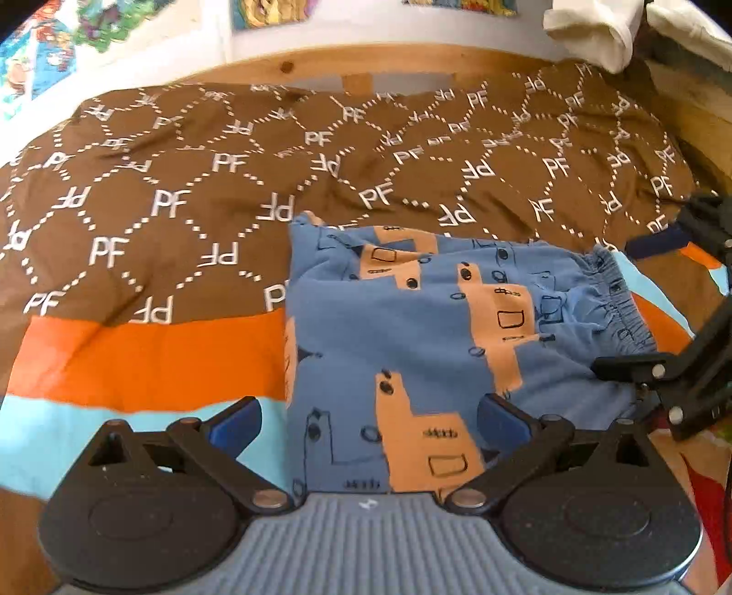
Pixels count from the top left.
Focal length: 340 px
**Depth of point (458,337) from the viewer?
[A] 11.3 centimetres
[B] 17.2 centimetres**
B

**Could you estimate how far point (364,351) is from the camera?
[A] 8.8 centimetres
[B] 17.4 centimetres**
B

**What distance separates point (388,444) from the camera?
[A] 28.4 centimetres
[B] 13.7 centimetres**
B

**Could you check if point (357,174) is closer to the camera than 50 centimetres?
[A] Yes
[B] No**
A

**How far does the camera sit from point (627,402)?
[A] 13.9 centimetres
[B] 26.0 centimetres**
A

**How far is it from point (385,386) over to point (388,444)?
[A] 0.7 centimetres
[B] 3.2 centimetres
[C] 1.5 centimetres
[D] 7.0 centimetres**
B

